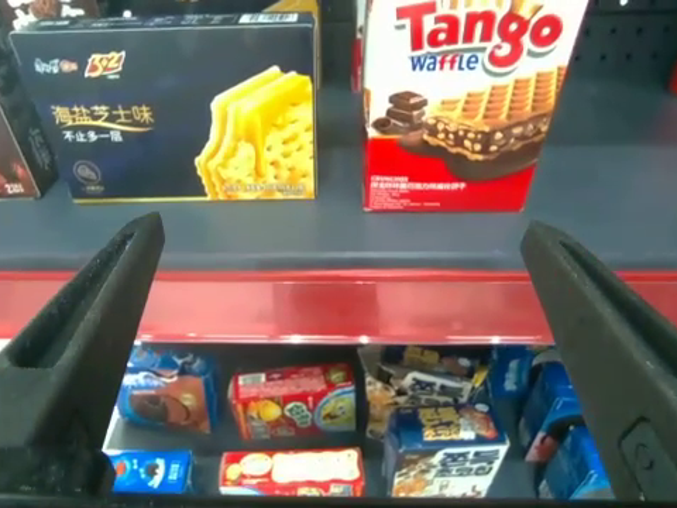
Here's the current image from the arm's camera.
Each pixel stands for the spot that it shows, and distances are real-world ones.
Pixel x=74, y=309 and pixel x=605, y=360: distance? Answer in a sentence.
The distance is about 0.102 m.
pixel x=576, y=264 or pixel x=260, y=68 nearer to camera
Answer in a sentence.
The closer one is pixel x=576, y=264.
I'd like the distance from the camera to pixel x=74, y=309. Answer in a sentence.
I'd estimate 0.087 m.
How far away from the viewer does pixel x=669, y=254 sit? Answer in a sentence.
Its depth is about 0.265 m.
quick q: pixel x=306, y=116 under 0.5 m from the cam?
Yes
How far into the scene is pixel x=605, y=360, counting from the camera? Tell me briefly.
Approximately 0.091 m.
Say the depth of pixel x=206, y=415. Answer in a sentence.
The camera is 0.559 m from pixel x=206, y=415.
